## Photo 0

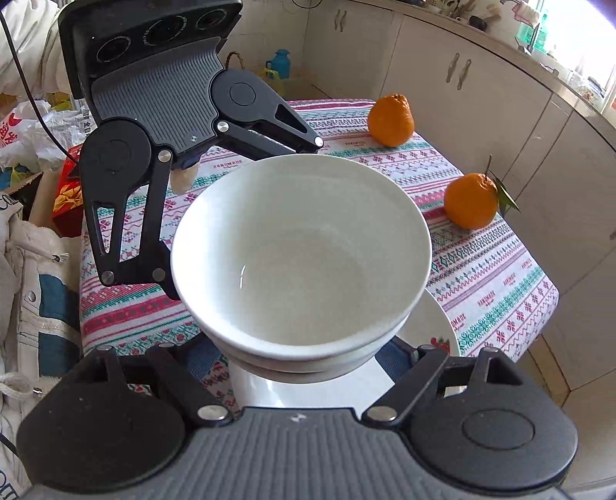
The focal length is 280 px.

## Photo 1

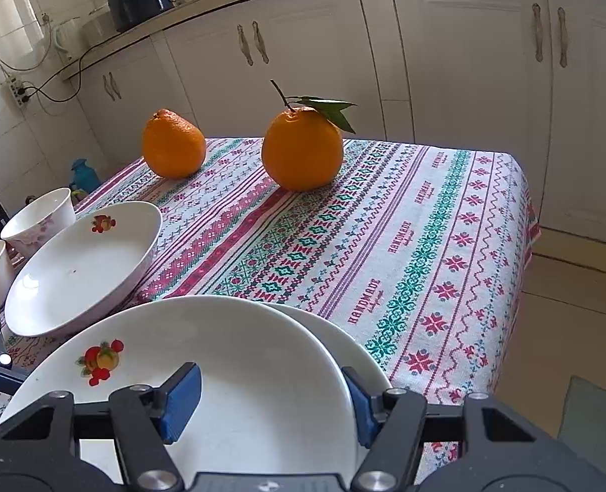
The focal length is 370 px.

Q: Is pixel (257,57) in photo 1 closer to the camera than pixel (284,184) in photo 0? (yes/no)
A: No.
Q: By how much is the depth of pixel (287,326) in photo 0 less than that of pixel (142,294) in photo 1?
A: 0.155 m.
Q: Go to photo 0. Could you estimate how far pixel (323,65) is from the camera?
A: Roughly 1.505 m.
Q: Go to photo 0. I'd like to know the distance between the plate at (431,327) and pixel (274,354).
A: Roughly 0.194 m.
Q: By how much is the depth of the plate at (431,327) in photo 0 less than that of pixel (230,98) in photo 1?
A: 0.994 m.
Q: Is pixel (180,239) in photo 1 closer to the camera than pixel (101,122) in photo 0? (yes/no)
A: No.
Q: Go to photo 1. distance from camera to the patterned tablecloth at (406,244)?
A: Roughly 0.278 m.
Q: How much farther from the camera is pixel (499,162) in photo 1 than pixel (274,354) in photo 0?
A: 0.267 m.
